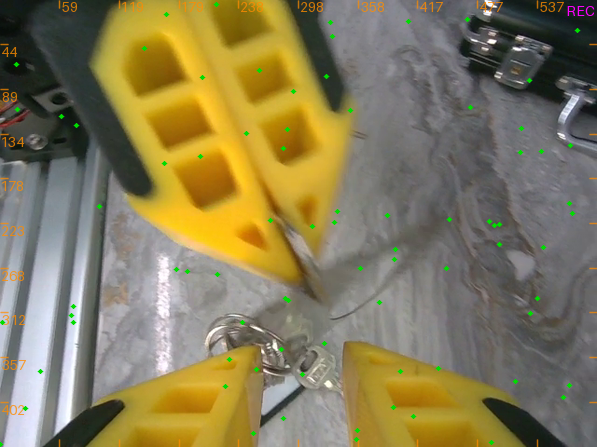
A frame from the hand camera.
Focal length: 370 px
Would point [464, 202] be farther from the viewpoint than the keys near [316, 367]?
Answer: Yes
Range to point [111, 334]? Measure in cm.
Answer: Roughly 24 cm
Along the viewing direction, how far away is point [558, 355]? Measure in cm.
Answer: Roughly 22 cm
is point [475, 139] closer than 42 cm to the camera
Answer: Yes
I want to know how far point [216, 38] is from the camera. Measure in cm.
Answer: Roughly 7 cm
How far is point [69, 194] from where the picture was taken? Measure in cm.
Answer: Roughly 29 cm
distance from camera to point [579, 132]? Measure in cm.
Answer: Roughly 29 cm
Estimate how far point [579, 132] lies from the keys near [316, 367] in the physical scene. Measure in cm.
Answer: Roughly 28 cm
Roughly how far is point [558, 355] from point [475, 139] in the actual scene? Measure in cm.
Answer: Roughly 17 cm
